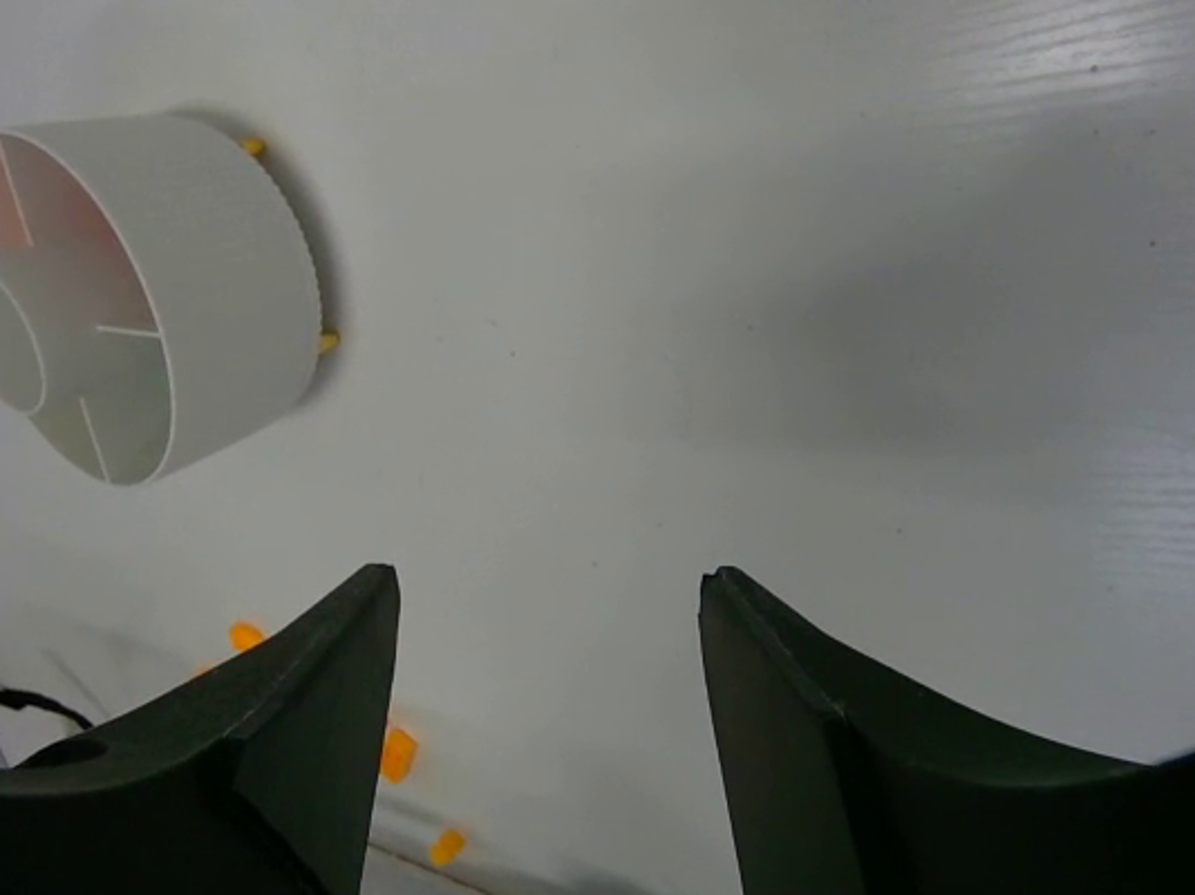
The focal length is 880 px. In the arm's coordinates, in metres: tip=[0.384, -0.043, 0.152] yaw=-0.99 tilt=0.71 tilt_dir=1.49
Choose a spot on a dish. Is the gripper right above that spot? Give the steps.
Dish: at (202, 285)
Spot straight below the gripper: (850, 333)
Error right in the image ~ -0.217 m
Error up in the image ~ 0.001 m
Image right, in the arm's axes = (cos(yaw), sin(yaw)) = (cos(-0.99), sin(-0.99)) = (0.549, -0.836)
Image up, in the arm's axes = (-sin(yaw), cos(yaw)) = (0.836, 0.549)
Move = error right * image right + error up * image up = -0.217 * (0.549, -0.836) + 0.001 * (0.836, 0.549) = (-0.118, 0.182) m
New position = tip + move = (0.384, -0.043) + (-0.118, 0.182) = (0.266, 0.139) m
Distance to move = sqrt((-0.118)**2 + 0.182**2) = 0.217 m
Lined up (within 0.02 m)? 0.217 >= 0.02, so no
